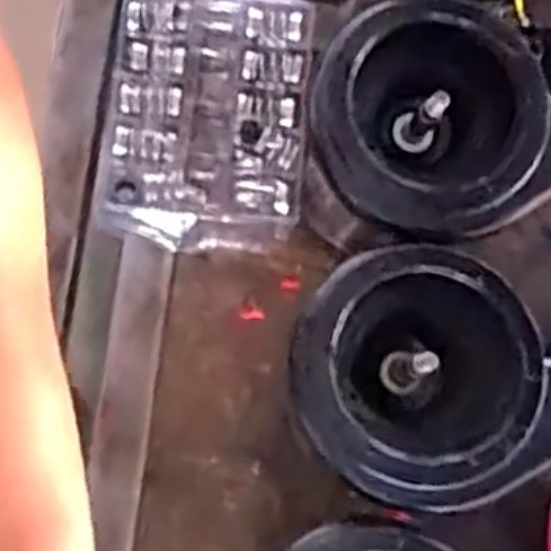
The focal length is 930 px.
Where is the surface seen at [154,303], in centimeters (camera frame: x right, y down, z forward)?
(-7.7, 1.8, 59.4)

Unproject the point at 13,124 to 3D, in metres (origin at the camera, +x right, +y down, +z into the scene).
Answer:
(-0.096, -0.055, 0.338)

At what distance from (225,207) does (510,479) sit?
0.838 feet

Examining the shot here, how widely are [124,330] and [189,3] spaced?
0.223 m

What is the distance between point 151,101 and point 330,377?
269 mm

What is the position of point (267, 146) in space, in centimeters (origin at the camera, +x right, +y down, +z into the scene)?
(-0.5, -8.4, 60.6)

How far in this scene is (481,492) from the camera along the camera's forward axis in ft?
1.384

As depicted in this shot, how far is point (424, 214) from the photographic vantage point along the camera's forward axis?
44.7 cm

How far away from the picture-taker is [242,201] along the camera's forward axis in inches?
23.45

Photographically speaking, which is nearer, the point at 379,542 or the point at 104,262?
the point at 379,542

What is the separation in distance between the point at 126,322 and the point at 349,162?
20.4cm

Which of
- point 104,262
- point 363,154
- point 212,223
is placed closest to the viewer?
point 363,154

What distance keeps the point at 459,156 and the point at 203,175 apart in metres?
0.181

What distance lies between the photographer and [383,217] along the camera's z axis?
0.453m

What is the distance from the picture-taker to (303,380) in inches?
17.17

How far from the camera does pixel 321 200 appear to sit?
593 millimetres

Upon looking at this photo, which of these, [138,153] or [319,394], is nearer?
[319,394]

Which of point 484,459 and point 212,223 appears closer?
point 484,459

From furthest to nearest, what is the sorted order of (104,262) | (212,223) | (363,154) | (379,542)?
(104,262) > (212,223) > (363,154) > (379,542)

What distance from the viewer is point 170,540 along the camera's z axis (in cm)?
58.0

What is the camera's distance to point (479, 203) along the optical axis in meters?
0.448

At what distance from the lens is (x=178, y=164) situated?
604mm

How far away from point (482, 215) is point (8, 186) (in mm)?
229
